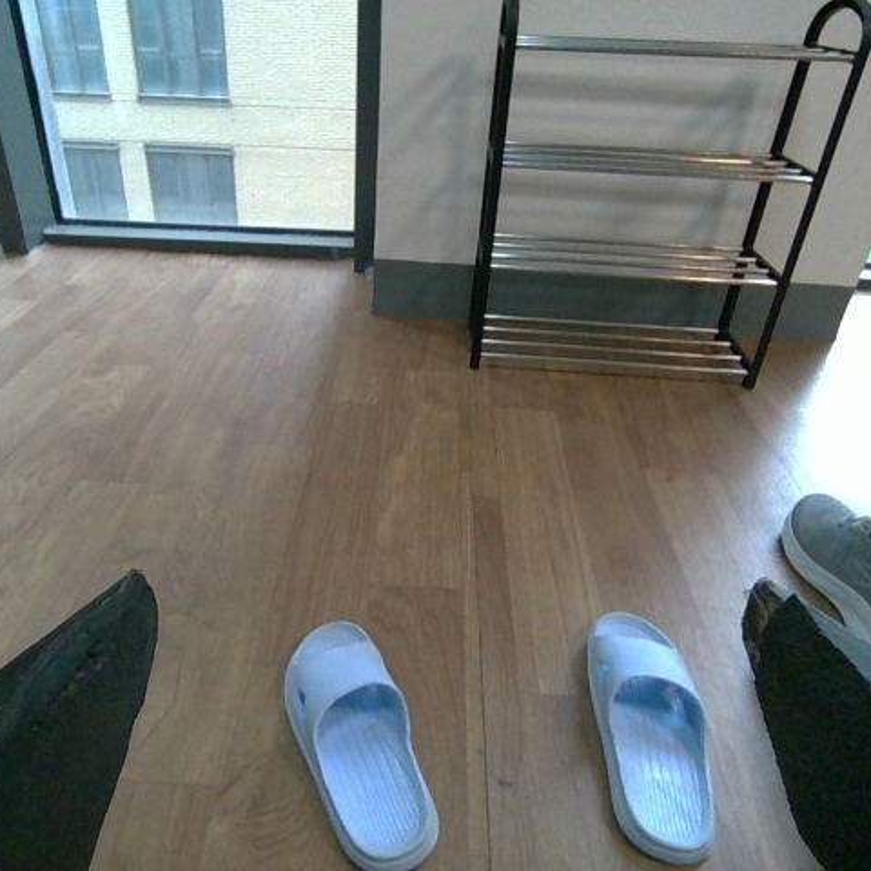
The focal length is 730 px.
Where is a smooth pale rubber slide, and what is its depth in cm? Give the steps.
Position in the image: (646, 706)
Endpoints: (603, 748), (704, 727)
Apparent size = √((704 - 603)² + (748 - 727)²) = 103 px
Actual size ≈ 9.1 cm
Depth = focal length · actual size / apparent size = 730 · 9.1 / 103 = 64.5 cm
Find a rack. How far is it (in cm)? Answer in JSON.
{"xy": [715, 352], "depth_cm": 133.9}
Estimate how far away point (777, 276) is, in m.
1.295
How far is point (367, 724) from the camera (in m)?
0.609
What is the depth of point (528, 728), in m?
0.664
